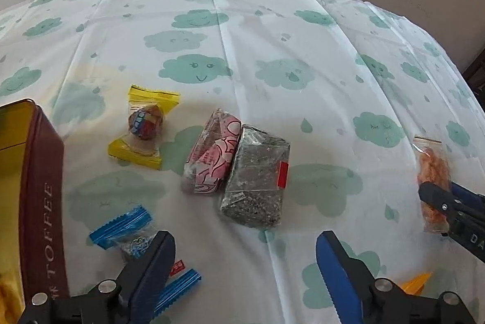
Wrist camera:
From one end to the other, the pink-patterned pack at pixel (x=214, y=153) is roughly six centimetres.
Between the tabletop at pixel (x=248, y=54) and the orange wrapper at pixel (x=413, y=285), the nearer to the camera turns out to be the orange wrapper.
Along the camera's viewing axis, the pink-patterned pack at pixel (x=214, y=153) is fifteen centimetres out.
